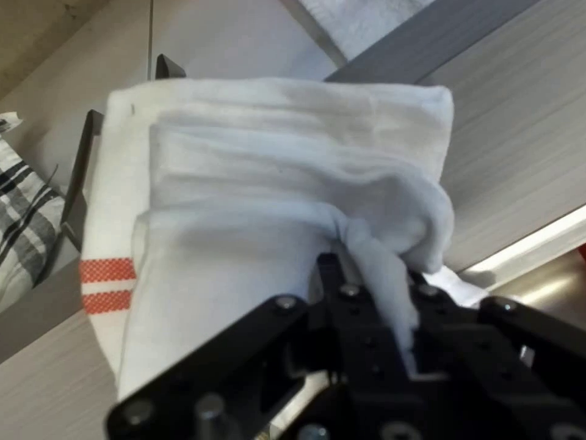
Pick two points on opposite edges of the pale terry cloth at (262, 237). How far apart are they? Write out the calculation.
Actual span: about 13.4 cm
Edges: (85, 239), (449, 236)
Span in pixels = sqrt((449 - 85)^2 + (239 - 236)^2) = 364 px
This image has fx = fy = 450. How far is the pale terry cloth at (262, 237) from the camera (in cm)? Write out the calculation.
Distance = focal length * actual span / span in pixels = 450 * 13.4 / 364 = 16.6 cm
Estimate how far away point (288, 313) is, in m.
0.12
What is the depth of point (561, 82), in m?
0.16
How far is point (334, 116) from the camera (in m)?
0.16
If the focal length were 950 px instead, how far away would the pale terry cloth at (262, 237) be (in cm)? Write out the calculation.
Distance = focal length * actual span / span in pixels = 950 * 13.4 / 364 = 35.0 cm
